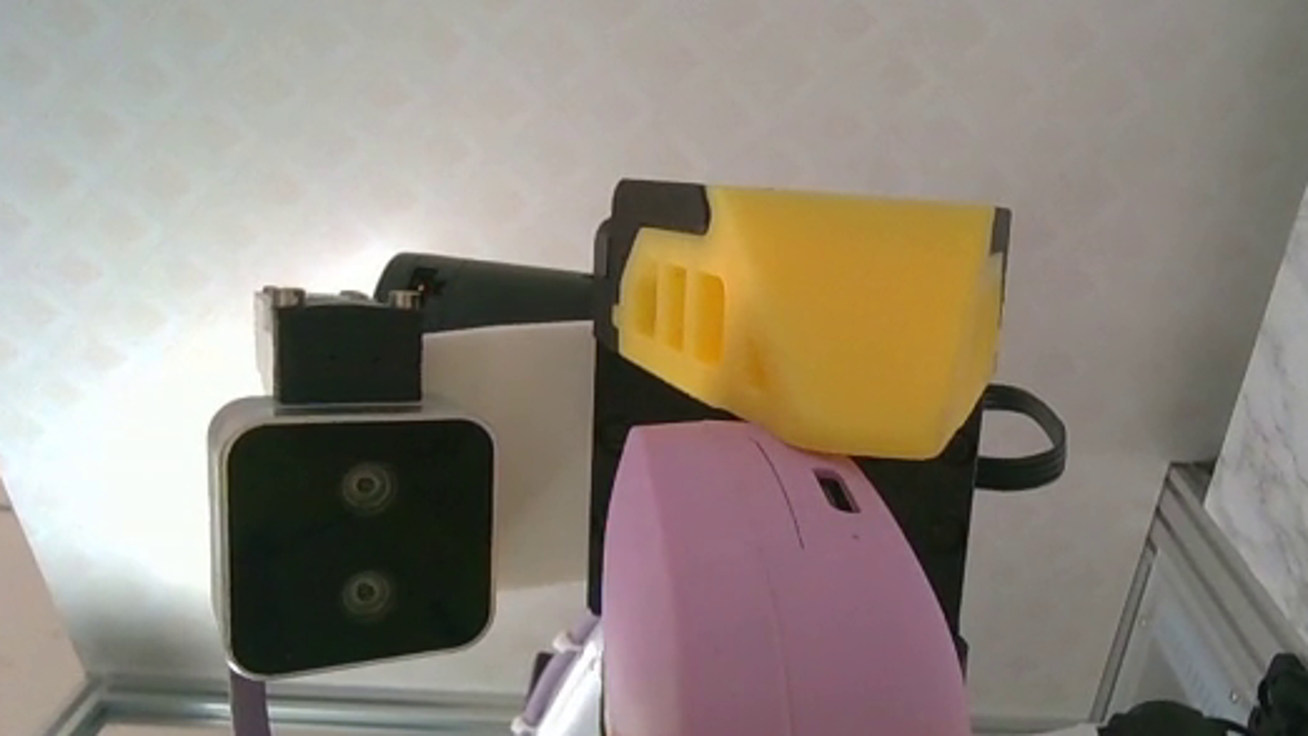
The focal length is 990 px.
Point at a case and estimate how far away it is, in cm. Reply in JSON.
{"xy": [760, 672], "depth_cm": 7.3}
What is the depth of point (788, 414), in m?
0.103
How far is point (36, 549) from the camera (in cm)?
78.9
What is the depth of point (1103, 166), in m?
0.689
